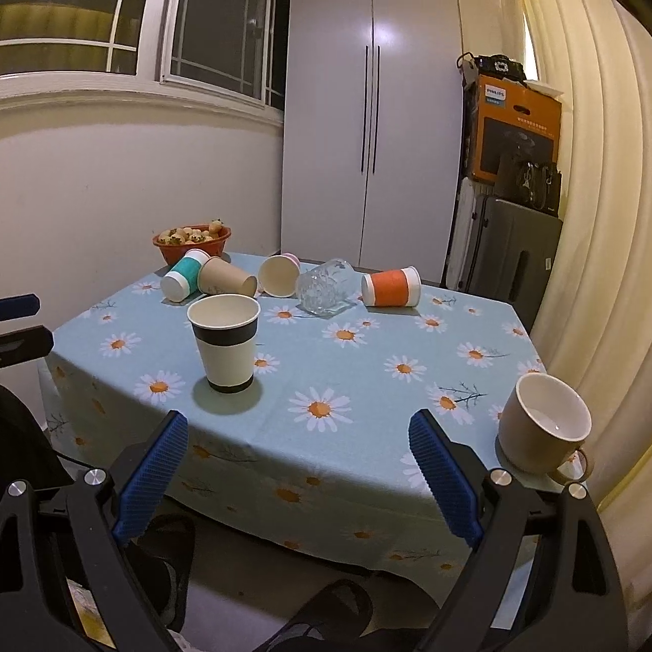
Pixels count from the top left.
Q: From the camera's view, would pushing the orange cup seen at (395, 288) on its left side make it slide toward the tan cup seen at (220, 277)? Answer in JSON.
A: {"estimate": "no"}
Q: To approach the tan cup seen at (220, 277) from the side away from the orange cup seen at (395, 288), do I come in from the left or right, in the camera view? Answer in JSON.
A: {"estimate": "left"}
